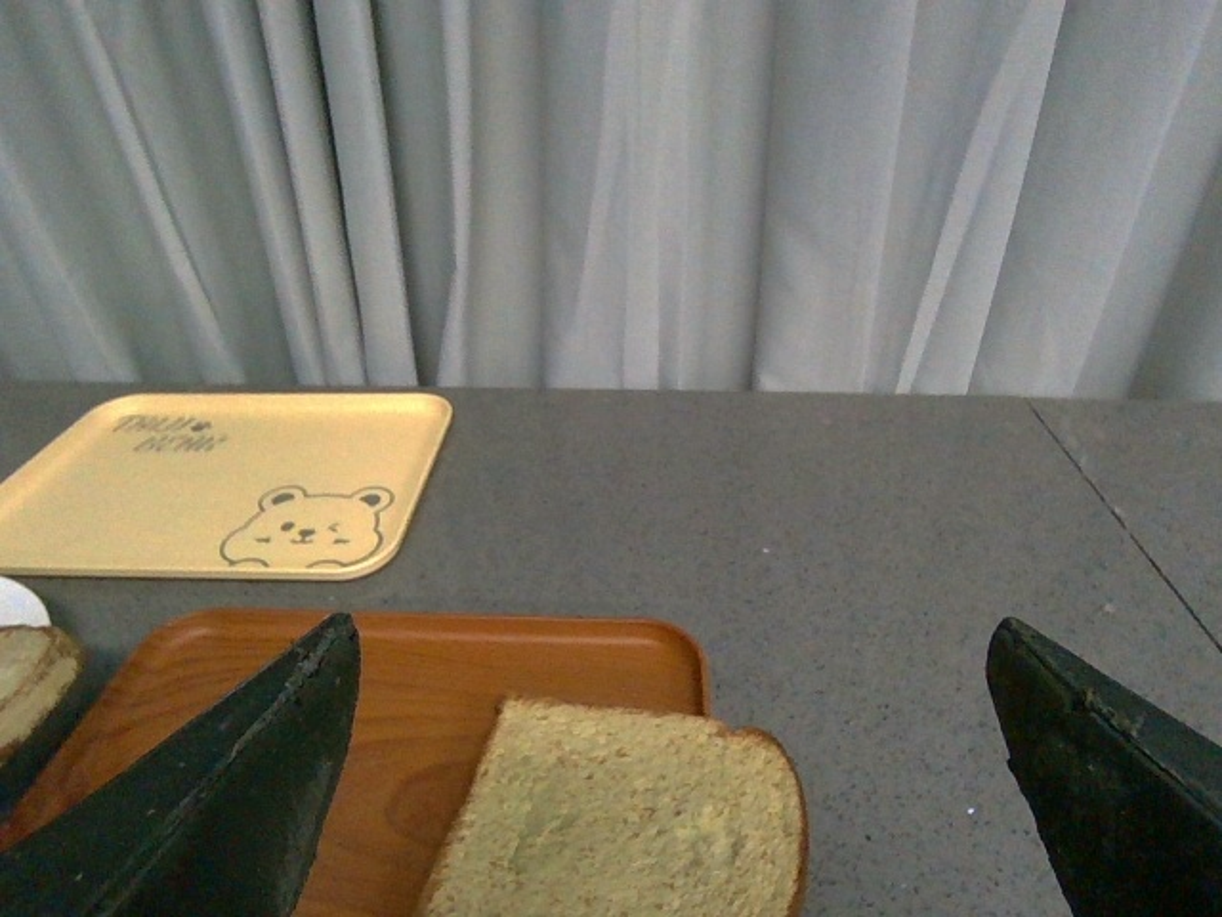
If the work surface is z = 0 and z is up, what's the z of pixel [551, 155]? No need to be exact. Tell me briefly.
Its height is 204mm.
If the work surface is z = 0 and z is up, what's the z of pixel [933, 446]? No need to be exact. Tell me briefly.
Its height is 0mm.
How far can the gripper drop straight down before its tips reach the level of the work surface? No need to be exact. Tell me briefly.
I'd estimate 244mm.
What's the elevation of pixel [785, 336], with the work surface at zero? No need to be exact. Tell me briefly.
Its height is 62mm.
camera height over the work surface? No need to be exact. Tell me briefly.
The camera is at 318mm.
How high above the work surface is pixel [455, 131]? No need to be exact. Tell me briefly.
It's 222mm up.
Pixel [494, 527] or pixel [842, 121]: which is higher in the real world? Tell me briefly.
It's pixel [842, 121].
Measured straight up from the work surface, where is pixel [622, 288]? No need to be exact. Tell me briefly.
Its height is 100mm.
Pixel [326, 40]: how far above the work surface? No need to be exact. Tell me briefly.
It's 282mm up.
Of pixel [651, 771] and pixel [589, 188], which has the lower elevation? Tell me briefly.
Pixel [651, 771] is lower.
